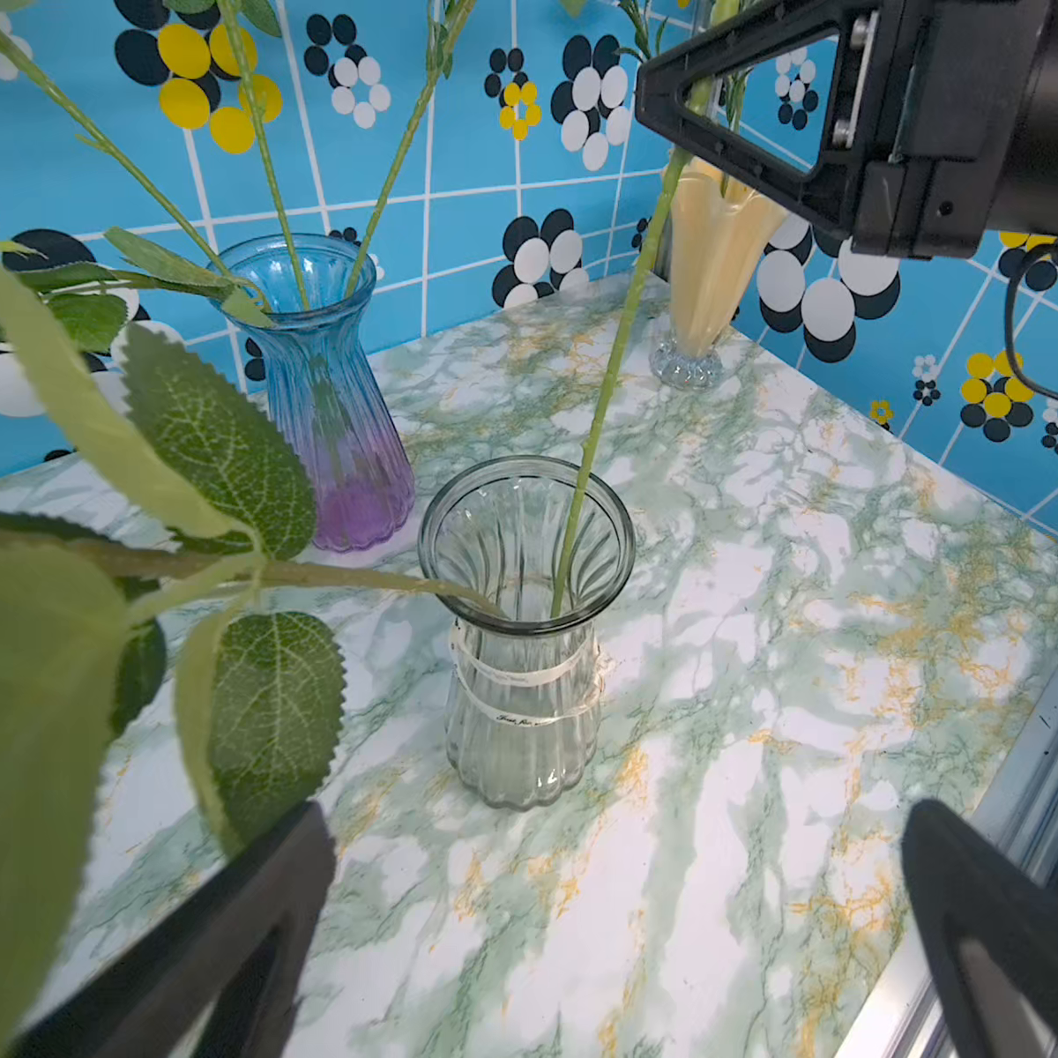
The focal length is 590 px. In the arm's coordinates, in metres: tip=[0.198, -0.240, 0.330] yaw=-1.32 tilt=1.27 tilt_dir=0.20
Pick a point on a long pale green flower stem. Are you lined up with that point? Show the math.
Long pale green flower stem: pixel (415, 122)
Spot straight below the gripper: (526, 1054)
Offset right in the picture ≈ -0.116 m
Offset up in the picture ≈ 0.386 m
Picture right, in the arm's axes = (cos(yaw), sin(yaw)) = (cos(-1.32), sin(-1.32)) = (0.248, -0.969)
Picture up, in the arm's axes = (-sin(yaw), cos(yaw)) = (0.969, 0.248)
Move = offset right * picture right + offset up * picture up = -0.116 * (0.248, -0.969) + 0.386 * (0.969, 0.248) = (0.345, 0.208) m
New position = tip + move = (0.198, -0.240) + (0.345, 0.208) = (0.543, -0.032) m
Distance to move = sqrt(0.345^2 + 0.208^2) = 0.403 m
Lined up (within 0.02 m)? 0.403 >= 0.02, so no
